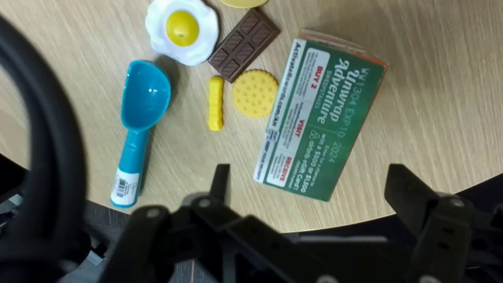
The breadth of the chocolate bar is about 32 mm.
Along the camera's viewing axis, the toy fried egg is 260 mm out.
In the real scene, the chocolate bar near (244, 45) and the yellow stick near (216, 104) are separated by 63 mm, point to point.
